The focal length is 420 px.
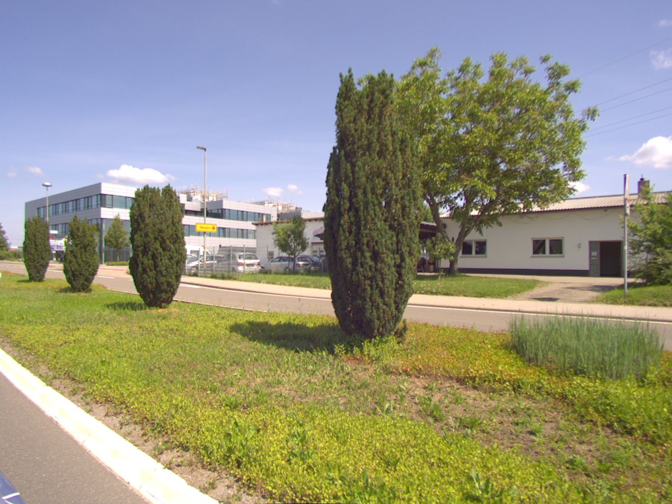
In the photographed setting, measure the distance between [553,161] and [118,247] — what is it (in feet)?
184

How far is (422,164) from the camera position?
6.22 m

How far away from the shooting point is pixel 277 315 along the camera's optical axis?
10.6m

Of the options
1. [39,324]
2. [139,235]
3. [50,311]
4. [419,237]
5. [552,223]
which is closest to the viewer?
[419,237]

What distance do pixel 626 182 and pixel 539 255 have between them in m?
17.5

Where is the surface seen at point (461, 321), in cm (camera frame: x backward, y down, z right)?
(-977, 155, 284)

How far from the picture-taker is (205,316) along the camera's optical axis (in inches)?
384

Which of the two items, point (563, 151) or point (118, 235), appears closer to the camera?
point (563, 151)

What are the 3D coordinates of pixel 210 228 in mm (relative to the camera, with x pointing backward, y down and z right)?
(-26964, -1505, -8240)

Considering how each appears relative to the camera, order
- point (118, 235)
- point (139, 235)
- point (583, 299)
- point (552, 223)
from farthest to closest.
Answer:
point (118, 235), point (552, 223), point (583, 299), point (139, 235)

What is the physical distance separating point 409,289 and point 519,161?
14805mm

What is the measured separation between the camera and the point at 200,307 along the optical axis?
11.9 metres

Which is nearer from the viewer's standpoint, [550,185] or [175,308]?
[175,308]

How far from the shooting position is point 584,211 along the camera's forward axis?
26.7 m

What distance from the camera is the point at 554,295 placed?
48.3 ft

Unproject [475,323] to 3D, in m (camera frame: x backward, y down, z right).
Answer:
(-9.61, 1.55, 3.11)

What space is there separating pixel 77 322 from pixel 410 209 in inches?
307

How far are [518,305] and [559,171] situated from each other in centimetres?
1108

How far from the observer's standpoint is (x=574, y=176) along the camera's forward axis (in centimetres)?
2056

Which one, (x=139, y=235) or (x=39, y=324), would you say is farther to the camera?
(x=139, y=235)

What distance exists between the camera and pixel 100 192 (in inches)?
2899

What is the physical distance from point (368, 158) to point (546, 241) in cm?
2618

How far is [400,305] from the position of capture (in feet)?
19.2
